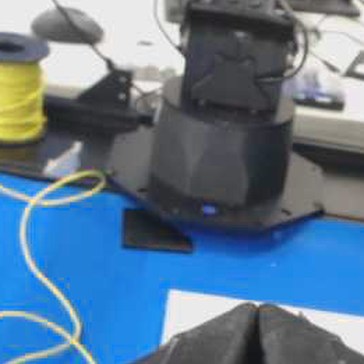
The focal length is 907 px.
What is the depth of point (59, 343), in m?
0.568
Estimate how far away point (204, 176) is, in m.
0.675
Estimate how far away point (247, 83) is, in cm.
63.1
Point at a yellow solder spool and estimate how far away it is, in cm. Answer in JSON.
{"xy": [7, 87], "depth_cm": 76.5}
